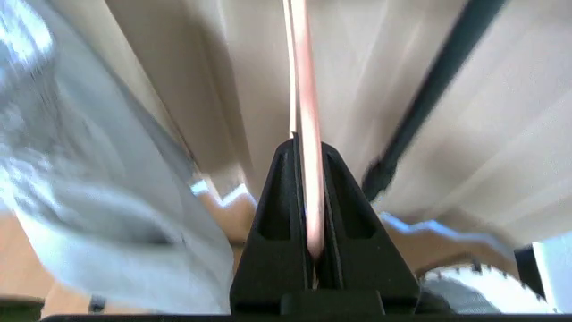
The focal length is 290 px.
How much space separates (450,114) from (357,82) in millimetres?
218

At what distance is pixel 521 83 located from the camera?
50.8cm

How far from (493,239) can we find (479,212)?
0.224m

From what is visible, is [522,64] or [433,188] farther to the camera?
[433,188]

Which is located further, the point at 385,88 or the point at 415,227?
the point at 415,227

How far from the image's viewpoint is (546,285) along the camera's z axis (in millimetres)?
948

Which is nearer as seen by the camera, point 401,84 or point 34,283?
point 401,84

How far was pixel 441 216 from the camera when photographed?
1076 mm

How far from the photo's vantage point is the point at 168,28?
431mm

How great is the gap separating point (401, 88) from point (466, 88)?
0.117m

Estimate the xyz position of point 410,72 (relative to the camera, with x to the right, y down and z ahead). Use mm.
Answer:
(211, -154, 489)

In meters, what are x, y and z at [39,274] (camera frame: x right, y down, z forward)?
(-0.840, 0.378, 0.973)

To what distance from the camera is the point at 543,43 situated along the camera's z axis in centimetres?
43.2

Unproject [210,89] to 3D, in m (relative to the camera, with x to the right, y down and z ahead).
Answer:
(-0.150, -0.144, 0.571)

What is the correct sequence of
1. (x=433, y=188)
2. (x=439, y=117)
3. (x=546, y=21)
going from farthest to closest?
(x=433, y=188)
(x=439, y=117)
(x=546, y=21)

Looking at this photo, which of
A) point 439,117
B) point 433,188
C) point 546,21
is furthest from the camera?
point 433,188

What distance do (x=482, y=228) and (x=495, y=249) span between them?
8.9 cm

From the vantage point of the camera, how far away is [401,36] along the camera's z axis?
1.408ft

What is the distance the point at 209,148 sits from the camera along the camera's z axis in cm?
74.0

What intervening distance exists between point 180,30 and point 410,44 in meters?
0.353

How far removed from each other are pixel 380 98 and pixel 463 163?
358 millimetres

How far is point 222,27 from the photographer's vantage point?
441 mm

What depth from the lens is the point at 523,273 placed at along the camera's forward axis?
1.040 m
